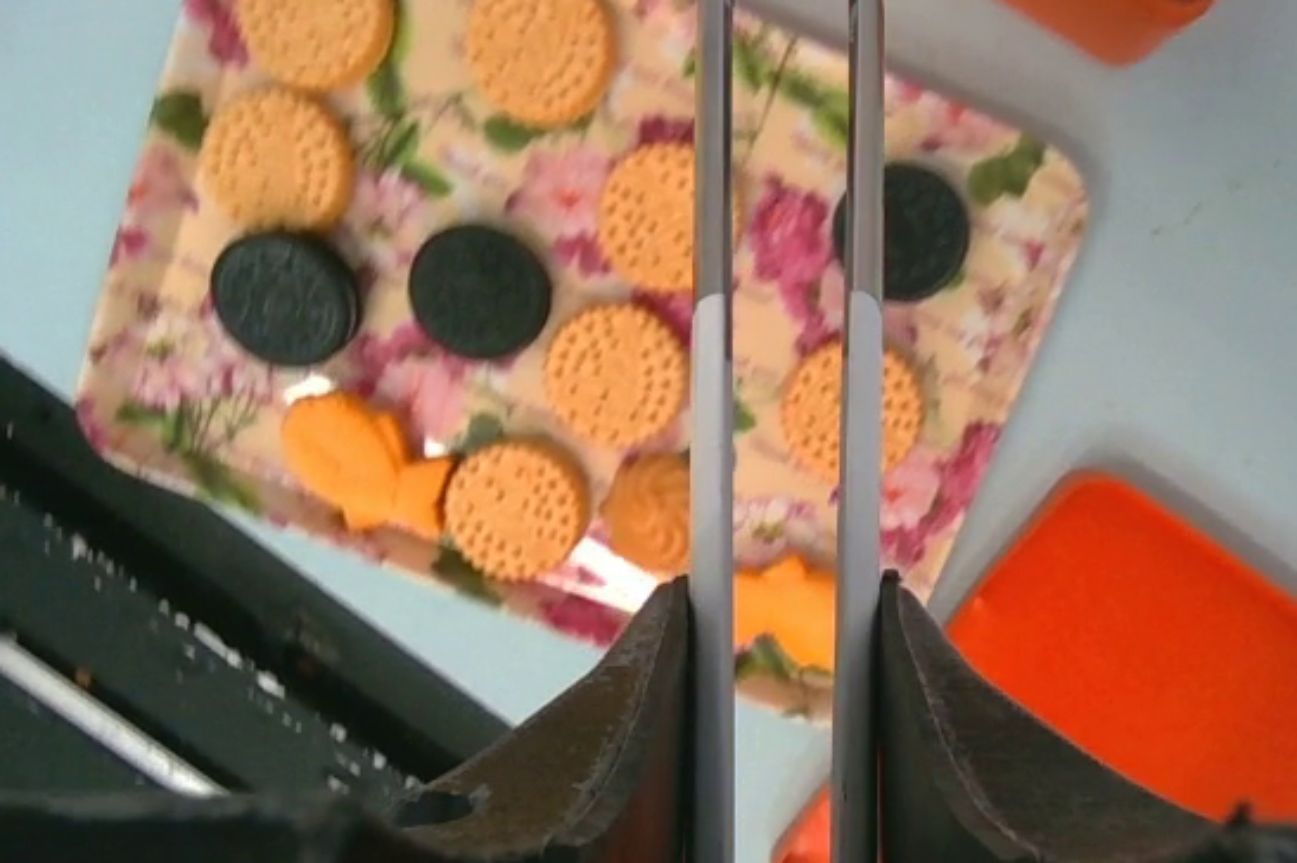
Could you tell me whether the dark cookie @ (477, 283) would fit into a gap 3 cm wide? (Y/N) N
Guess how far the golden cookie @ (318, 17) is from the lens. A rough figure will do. 32 cm
